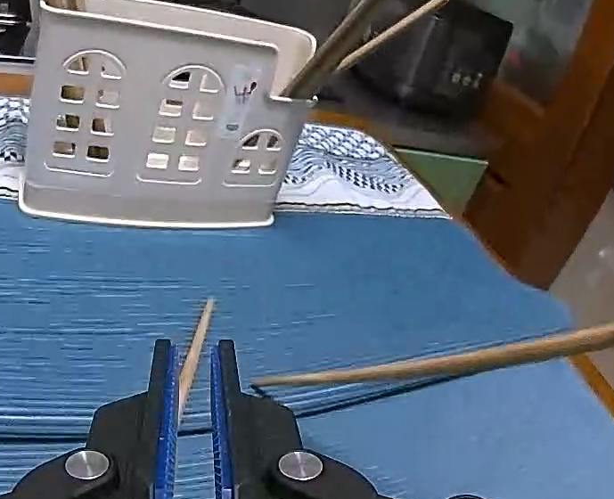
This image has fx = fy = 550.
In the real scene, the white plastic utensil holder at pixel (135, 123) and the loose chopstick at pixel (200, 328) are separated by 13.2 cm, point to point.
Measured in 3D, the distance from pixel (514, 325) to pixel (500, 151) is 74.1 cm.
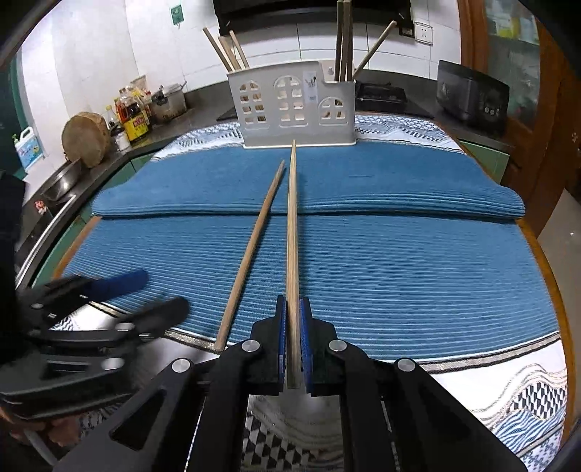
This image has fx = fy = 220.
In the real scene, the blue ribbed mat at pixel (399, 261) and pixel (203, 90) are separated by 128.8 cm, point to point.
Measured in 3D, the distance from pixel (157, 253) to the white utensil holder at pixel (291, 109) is 27.1 cm.
